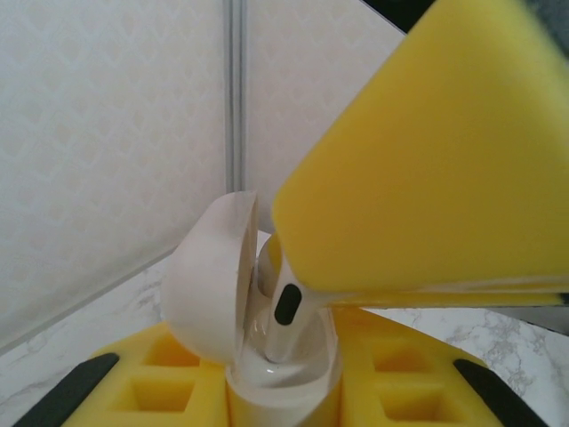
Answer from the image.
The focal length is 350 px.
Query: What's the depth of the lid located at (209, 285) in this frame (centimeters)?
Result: About 6.6 centimeters.
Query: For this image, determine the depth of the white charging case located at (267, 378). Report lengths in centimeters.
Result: About 6.5 centimeters.
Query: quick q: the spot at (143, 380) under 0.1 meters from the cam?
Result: Yep.
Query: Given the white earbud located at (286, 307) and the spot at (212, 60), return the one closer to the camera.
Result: The white earbud located at (286, 307).
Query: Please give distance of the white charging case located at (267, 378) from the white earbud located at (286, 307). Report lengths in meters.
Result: About 0.017 meters.
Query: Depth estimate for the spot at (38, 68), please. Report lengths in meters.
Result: About 0.425 meters.
